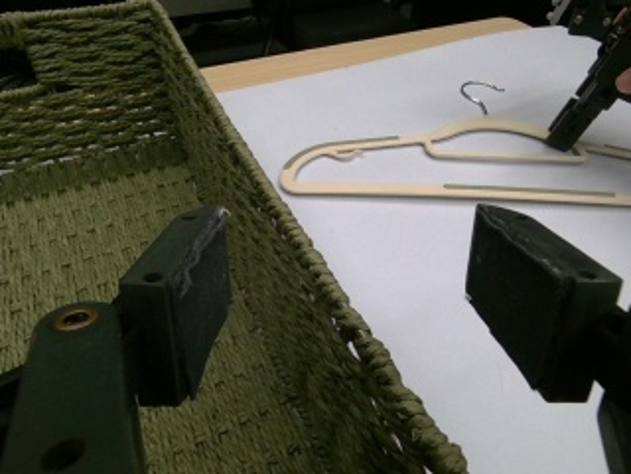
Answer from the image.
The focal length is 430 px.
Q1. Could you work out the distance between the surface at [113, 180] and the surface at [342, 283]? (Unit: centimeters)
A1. Approximately 20.3 centimeters.

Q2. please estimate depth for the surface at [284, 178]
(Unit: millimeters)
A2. Approximately 361 millimeters.

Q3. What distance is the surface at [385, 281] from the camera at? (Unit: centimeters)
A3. Approximately 29.5 centimeters.

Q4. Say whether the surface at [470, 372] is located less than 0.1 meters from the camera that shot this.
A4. Nope.

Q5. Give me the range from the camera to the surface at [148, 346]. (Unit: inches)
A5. Approximately 3.0 inches.

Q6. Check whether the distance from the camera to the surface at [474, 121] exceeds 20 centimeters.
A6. Yep.

